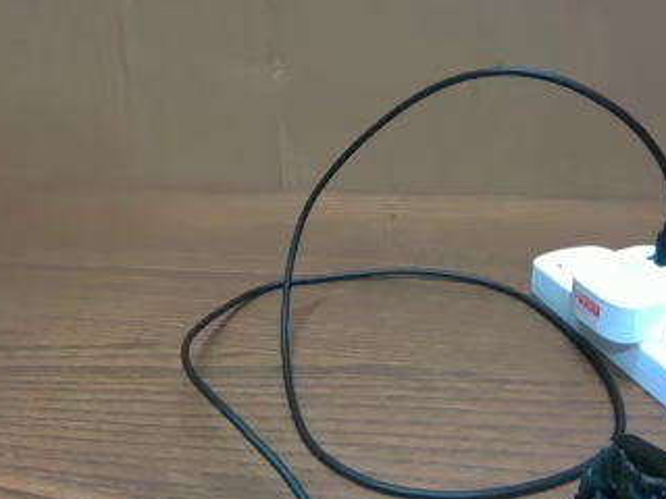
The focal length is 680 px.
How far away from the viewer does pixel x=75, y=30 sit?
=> 24.3 in
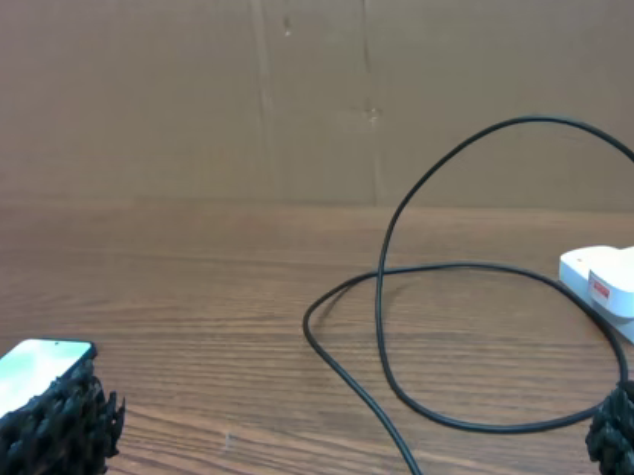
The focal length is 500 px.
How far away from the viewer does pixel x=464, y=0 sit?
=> 20.3 in
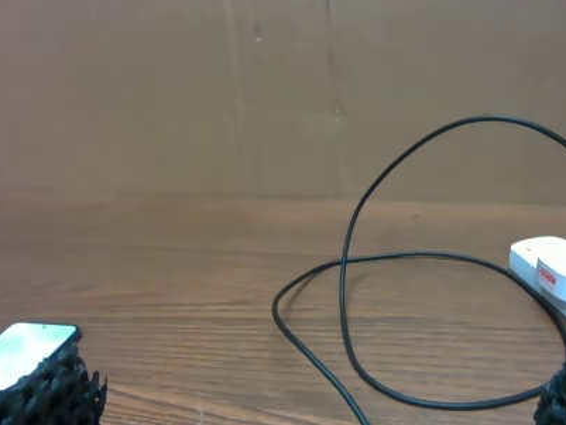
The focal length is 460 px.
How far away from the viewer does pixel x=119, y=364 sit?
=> 15.5 in
